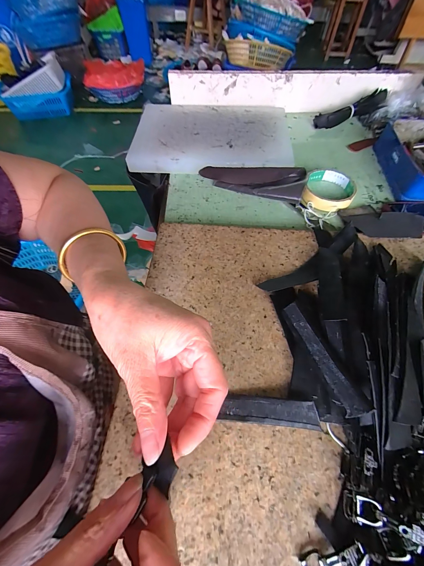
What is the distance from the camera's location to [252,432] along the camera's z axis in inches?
8.81

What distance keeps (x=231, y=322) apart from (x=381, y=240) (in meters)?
0.245

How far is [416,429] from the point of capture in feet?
0.717

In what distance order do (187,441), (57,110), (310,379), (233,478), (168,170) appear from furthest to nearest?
(57,110)
(168,170)
(310,379)
(233,478)
(187,441)

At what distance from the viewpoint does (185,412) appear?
15.8cm

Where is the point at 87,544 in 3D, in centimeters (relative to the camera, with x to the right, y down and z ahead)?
(-5.9, 12.3, 11.6)

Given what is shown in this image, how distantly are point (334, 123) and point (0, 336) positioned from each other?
0.691 metres

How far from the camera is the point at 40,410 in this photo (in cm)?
20.2

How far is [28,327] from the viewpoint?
0.199 metres

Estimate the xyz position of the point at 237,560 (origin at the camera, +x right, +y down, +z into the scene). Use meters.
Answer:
(0.019, 0.205, 0.181)

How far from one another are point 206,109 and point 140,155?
0.214 m

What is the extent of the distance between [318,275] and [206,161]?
28.8 cm

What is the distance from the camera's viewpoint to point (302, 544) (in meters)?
0.186

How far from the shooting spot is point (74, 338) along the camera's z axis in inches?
11.03

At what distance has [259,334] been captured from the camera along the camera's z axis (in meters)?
0.272

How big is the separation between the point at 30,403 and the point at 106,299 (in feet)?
0.385

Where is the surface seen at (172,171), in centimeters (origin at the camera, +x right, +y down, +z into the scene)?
(-7.1, -20.4, 44.8)

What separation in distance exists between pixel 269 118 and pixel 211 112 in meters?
0.124

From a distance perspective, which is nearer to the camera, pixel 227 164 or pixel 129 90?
pixel 227 164

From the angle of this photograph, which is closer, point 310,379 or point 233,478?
point 233,478

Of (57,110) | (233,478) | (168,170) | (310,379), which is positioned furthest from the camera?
(57,110)

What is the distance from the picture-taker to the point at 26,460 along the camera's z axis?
18.5cm

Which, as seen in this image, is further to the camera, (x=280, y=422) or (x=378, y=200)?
(x=378, y=200)
